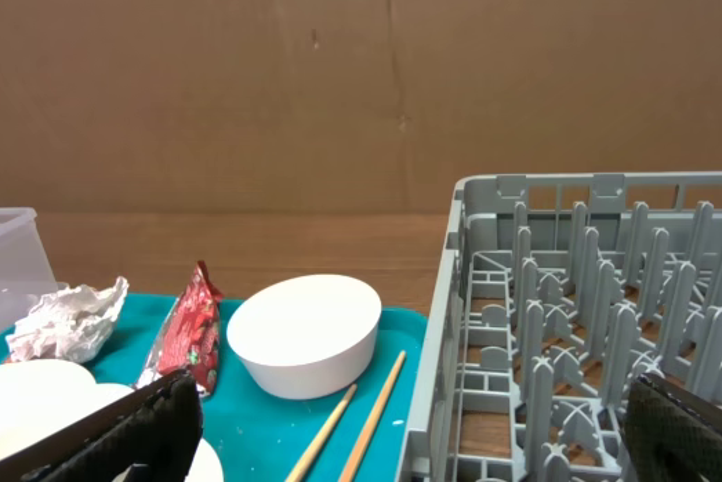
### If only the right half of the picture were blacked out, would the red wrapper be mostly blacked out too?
no

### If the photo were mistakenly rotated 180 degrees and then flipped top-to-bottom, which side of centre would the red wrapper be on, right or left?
right

